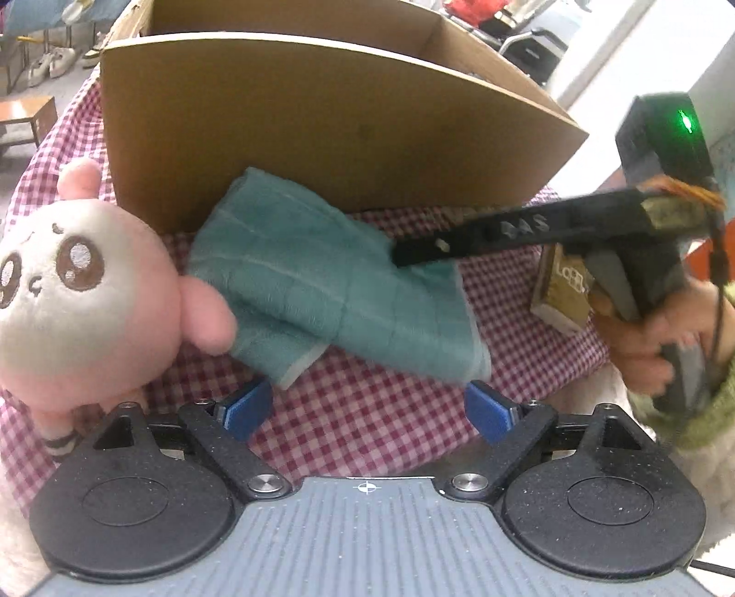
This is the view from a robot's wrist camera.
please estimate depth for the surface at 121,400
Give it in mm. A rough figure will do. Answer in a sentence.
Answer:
From where the picture was taken, the surface at 121,400 is about 98 mm away.
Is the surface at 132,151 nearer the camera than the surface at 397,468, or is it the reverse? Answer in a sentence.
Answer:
Checking the surface at 132,151 against the surface at 397,468, the one with less depth is the surface at 132,151.
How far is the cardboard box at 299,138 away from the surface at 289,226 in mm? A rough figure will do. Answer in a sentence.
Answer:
The Euclidean distance from the cardboard box at 299,138 to the surface at 289,226 measures 44 mm.
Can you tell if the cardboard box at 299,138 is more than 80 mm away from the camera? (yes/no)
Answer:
yes
